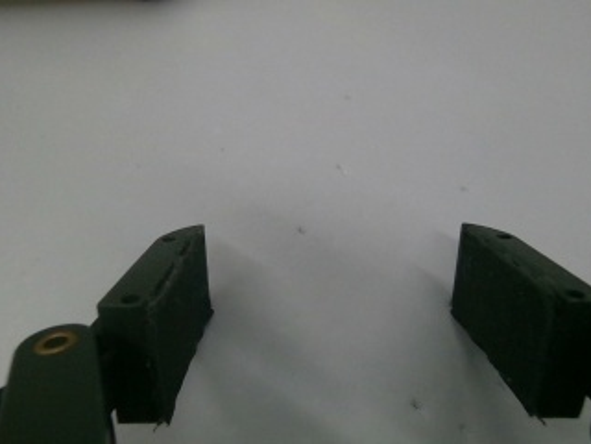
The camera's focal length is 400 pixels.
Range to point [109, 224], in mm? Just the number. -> 116
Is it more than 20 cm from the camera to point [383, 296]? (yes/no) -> No.
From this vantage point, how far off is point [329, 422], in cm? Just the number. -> 9.0
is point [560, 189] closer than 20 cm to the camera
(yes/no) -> Yes.
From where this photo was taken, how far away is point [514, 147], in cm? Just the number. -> 13.2
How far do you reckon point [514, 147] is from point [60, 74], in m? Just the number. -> 0.166
